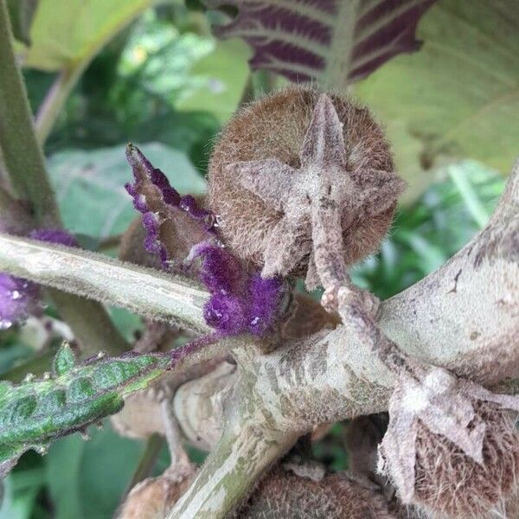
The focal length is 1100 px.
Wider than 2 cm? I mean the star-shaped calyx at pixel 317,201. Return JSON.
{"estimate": true}
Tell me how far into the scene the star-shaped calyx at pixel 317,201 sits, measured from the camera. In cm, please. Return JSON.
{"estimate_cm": 25.7}
